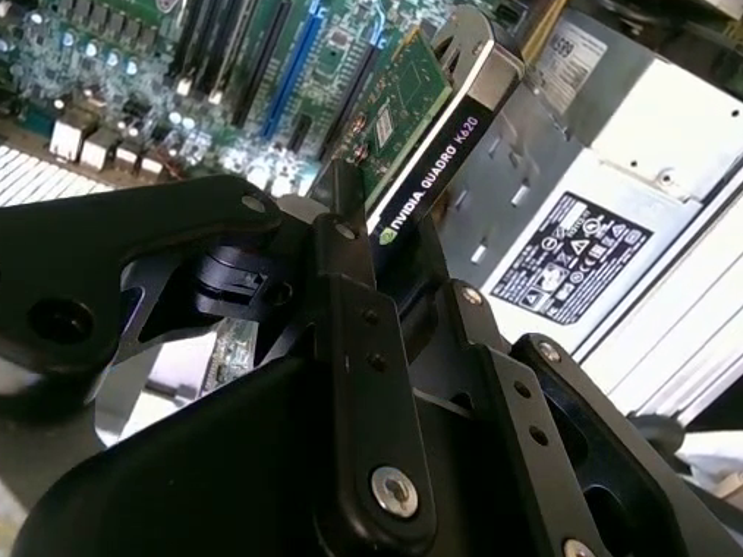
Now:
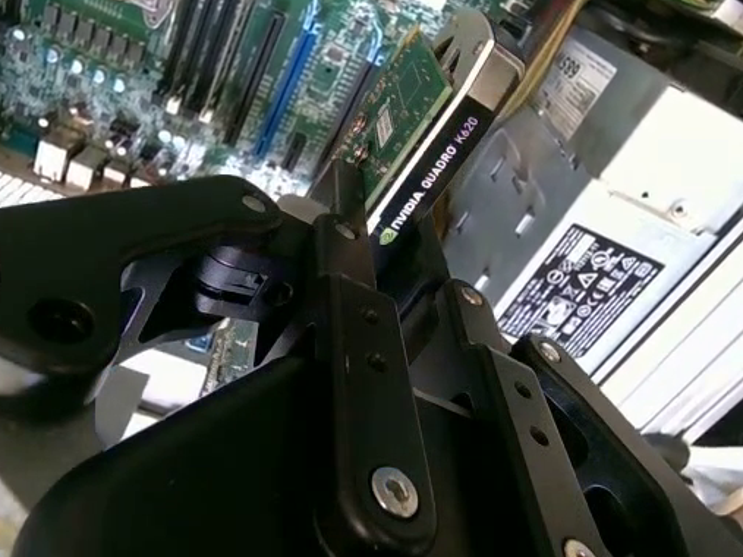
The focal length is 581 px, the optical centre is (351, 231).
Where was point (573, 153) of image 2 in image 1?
[566, 125]
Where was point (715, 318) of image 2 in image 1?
[709, 300]
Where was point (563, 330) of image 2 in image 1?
[557, 296]
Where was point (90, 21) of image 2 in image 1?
[104, 5]
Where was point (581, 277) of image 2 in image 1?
[573, 244]
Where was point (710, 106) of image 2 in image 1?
[693, 77]
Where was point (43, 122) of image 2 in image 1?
[58, 103]
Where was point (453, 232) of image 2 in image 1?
[452, 209]
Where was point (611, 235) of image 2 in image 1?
[602, 202]
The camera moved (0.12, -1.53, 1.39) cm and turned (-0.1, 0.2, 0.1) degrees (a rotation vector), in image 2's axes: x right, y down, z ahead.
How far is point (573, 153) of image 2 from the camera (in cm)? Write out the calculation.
Same point in image 1: (566, 125)
Lens distortion: small
With the camera's turn undone = (566, 125) rotated by (0.1, -0.2, -0.1) degrees = (564, 124)
Disparity in y = 124 - 153 = -29 px
Pixels from centre = 124 - 231 = -107 px
Depth = (focal length * move down - pixels from centre * move ahead) / disparity = (581 * (-1.53) - (-107) * 1.39) / (-29) = (-888.93 - (-148.73)) / (-29) = -740.2 / (-29) = 25.5 cm
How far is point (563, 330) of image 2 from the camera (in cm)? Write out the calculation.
Same point in image 1: (557, 296)
Lens distortion: small
With the camera's turn undone = (557, 296) rotated by (0.1, -0.2, -0.1) degrees = (555, 295)
Disparity in y = 295 - 330 = -35 px
Pixels from centre = 295 - 231 = 64 px
Depth = (focal length * move down - pixels from centre * move ahead) / disparity = (581 * (-1.53) - 64 * 1.39) / (-35) = (-888.93 - 88.96) / (-35) = -977.89 / (-35) = 27.9 cm
